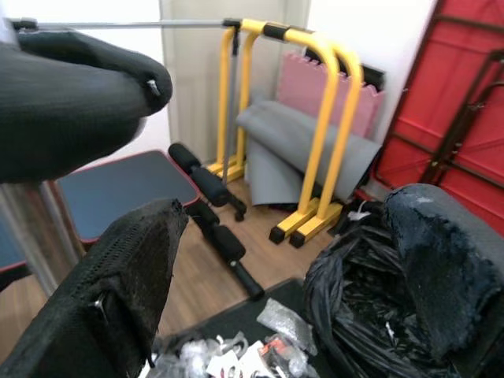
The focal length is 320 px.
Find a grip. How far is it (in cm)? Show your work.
Pixel: (256, 291)
Endpoints: (230, 262), (260, 297)
Apparent size = √((260 - 230)² + (297 - 262)²) = 46 px
True size ≈ 16.1 cm
Depth = focal length × true size / apparent size = 320 × 16.1 / 46 = 112.0 cm
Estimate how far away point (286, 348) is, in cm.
92.3
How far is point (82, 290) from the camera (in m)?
0.060
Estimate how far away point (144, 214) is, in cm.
8.3
